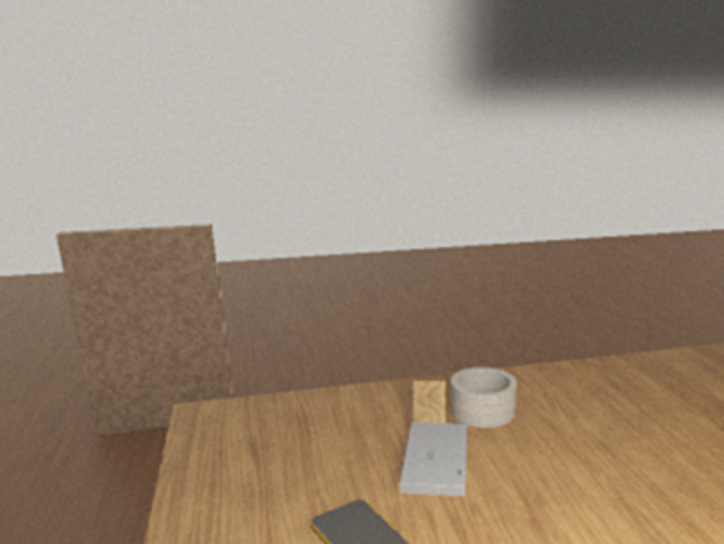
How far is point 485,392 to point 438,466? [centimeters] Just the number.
21.3
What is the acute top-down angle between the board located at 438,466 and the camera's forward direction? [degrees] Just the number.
10
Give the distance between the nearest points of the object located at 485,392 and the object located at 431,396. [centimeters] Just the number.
1.0
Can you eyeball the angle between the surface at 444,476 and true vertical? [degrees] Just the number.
88
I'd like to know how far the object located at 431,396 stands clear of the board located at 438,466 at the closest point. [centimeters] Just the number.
1.7
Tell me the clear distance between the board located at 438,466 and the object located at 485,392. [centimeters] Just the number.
2.0
